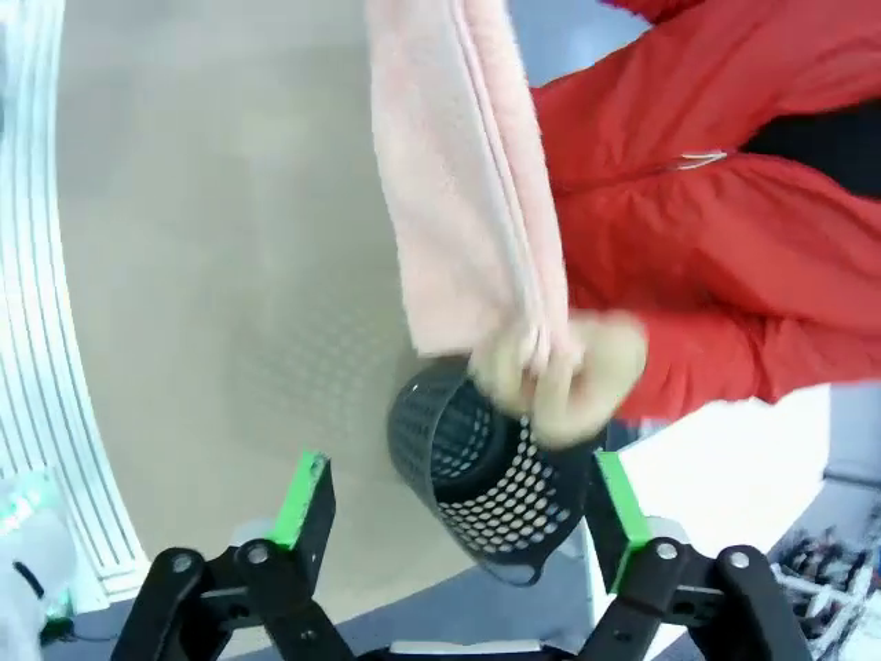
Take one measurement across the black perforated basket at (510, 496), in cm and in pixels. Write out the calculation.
True size ≈ 27.2 cm
Opposite edges: (391, 412), (573, 528)
Size in pixels = √((573 - 391)² + (528 - 412)²) = 216 px
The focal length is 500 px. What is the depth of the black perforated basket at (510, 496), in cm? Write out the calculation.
Depth = focal length · true size / size in pixels = 500 · 27.2 / 216 = 63.0 cm
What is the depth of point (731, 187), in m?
0.42
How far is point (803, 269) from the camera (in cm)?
39.8
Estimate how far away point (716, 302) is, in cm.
50.4
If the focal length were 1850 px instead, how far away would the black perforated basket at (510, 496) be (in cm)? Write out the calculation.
Depth = focal length · true size / size in pixels = 1850 · 27.2 / 216 = 233.0 cm
